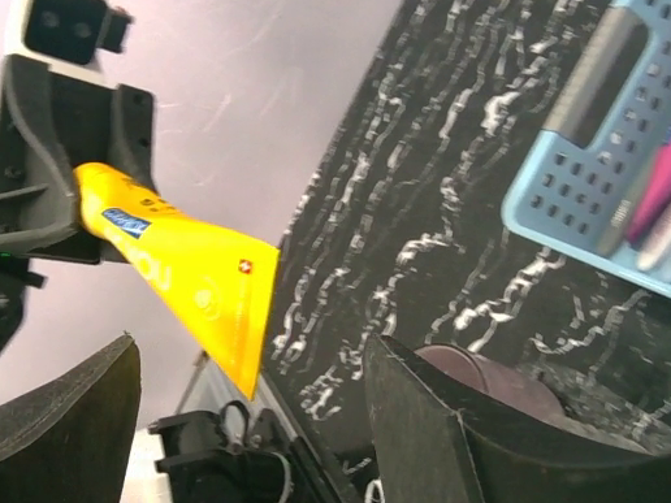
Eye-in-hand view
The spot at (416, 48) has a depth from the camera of 26.5 inches.
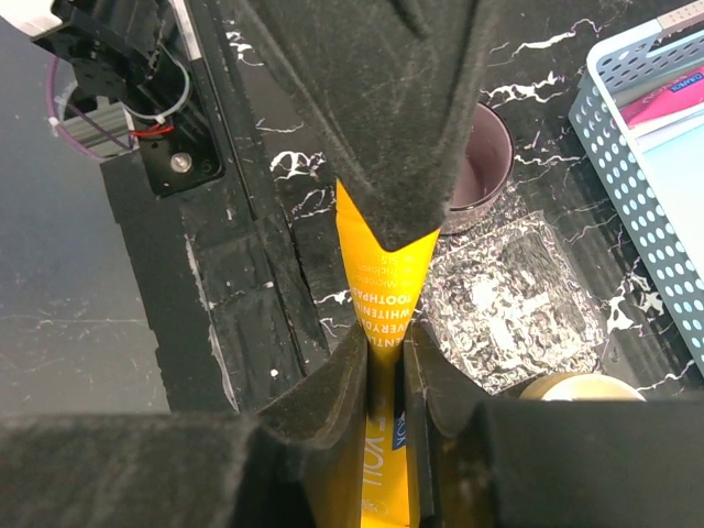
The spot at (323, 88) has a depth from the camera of 3.0 inches.
